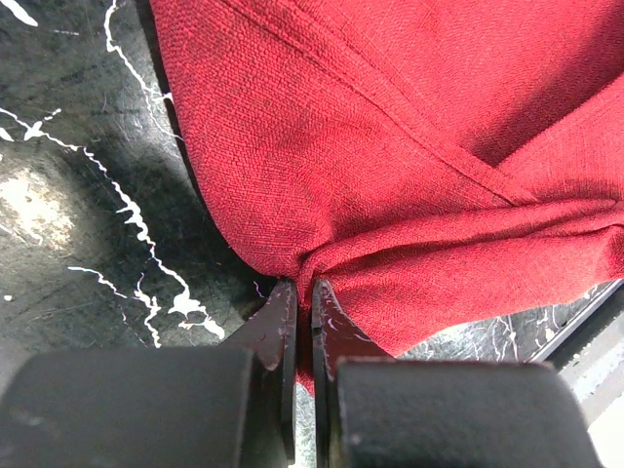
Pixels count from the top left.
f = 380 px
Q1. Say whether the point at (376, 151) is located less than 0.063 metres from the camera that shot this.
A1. no

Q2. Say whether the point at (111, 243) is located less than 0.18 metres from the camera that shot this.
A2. yes

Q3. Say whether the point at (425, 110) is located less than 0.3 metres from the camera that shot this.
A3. yes

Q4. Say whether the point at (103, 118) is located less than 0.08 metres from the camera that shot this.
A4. no

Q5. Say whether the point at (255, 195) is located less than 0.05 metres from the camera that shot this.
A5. no

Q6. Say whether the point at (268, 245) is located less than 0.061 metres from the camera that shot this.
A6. no

